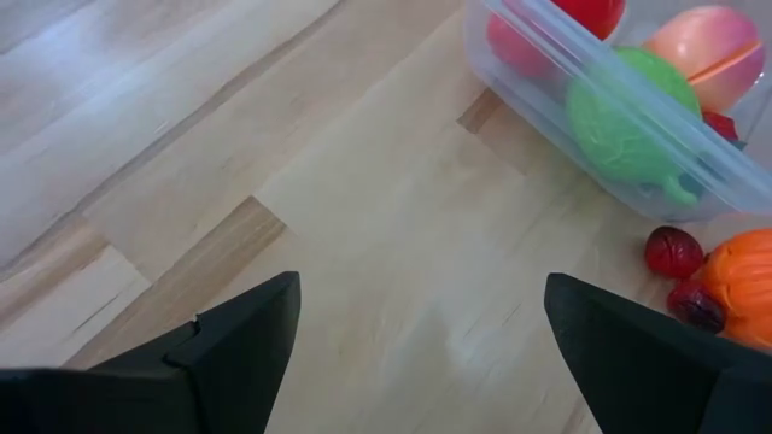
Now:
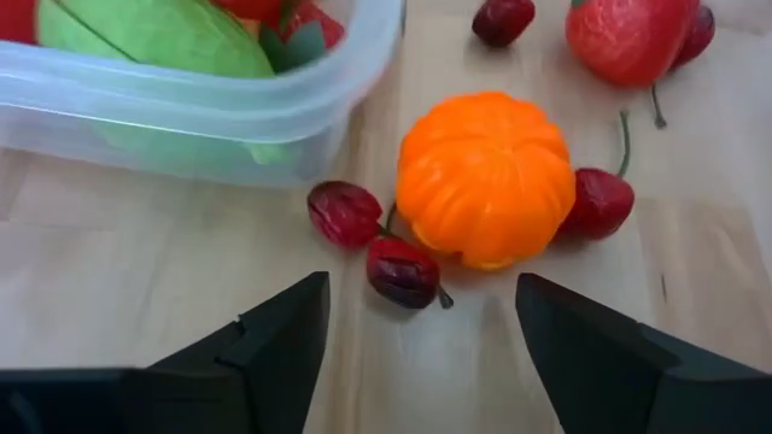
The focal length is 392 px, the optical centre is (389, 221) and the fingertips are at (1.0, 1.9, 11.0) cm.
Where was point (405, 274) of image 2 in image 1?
[711, 310]
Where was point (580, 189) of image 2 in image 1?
out of view
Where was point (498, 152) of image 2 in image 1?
out of view
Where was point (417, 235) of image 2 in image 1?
[721, 293]
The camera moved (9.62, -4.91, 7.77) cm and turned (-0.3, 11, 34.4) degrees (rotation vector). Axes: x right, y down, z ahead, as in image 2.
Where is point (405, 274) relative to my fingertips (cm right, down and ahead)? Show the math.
Match in image 1: (711, 310)
Lens distortion: small
With the camera's turn undone = (711, 310) rotated by (0.3, -11, -34.4) degrees = (598, 144)
Parallax in x = 598 - 405 = 193 px
Pixels from centre = 598 - 389 = 209 px
Depth = (focal length · move right - pixels from centre · move ahead) / parallax = (392 · 9.62 - 209 · 7.77) / 193 = (3771.04 - 1623.93) / 193 = 2147.11 / 193 = 11.1 cm
Right of the camera = (x - centre x) · depth / focal length = (405 - 389) · 11.1 / 392 = 0.5 cm
Down from the camera = (y - centre y) · depth / focal length = (274 - 221) · 11.1 / 392 = 1.5 cm
Offset = (right, down, depth) - fingertips = (0.5, 1.5, 11.1) - (1.0, 1.9, 11.0) = (-0.5, -0.4, 0.1) cm
Between the fingers? yes
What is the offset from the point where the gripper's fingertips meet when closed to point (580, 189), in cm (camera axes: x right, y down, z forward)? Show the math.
Match in image 1: out of view, so can't triangulate
Depth by eye ≈ 12.2 cm
Right of the camera = (x - centre x) · depth / focal length = (580 - 389) · 12.2 / 392 = 5.9 cm
Down from the camera = (y - centre y) · depth / focal length = (189 - 221) · 12.2 / 392 = -1.0 cm
Offset = (right, down, depth) - fingertips = (5.9, -1.0, 12.2) - (1.0, 1.9, 11.0) = (4.9, -2.9, 1.2) cm
Between the fingers? no
